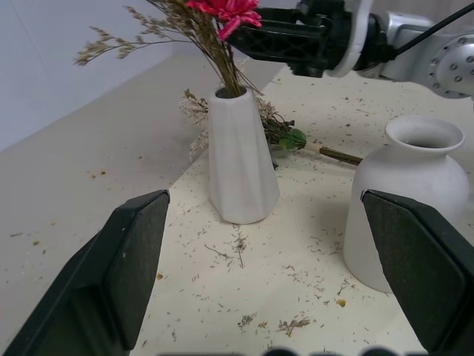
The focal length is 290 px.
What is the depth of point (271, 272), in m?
0.25
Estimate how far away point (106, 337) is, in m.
0.06
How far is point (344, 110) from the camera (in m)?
0.49
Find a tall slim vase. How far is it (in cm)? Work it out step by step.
Location: (244, 185)
Edges: (210, 157), (270, 154)
Size in the image = √((270 - 210)² + (157 - 154)²) = 60 px
True size ≈ 5.7 cm
Distance from the camera = focal length × true size / size in the image = 290 × 5.7 / 60 = 27.6 cm
